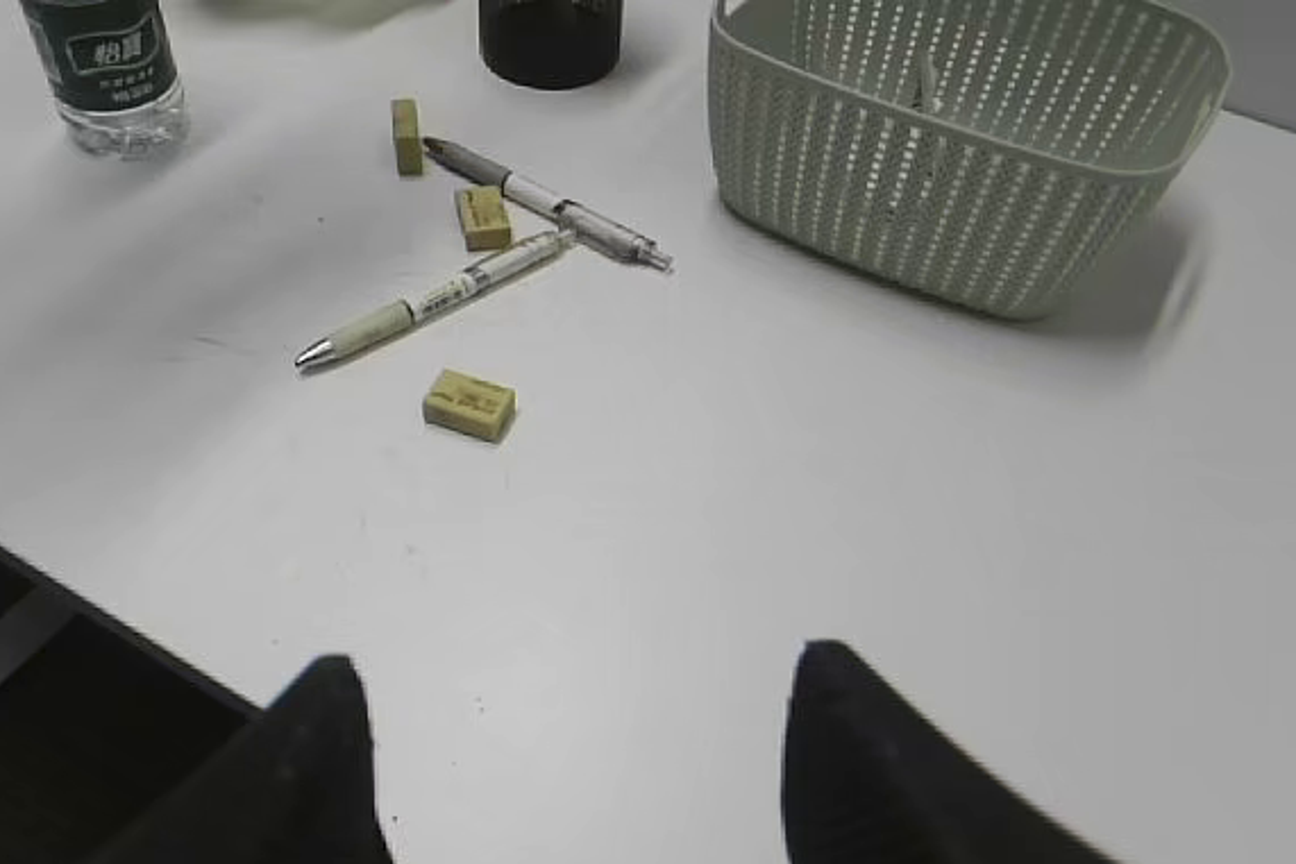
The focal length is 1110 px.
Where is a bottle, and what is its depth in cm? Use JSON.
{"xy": [107, 62], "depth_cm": 50.3}
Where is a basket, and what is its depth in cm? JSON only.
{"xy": [961, 148], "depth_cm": 43.7}
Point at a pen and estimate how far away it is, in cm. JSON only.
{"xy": [593, 227], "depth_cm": 51.7}
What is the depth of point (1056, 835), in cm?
8.3
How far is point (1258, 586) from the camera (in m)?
0.413
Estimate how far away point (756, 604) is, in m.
0.399
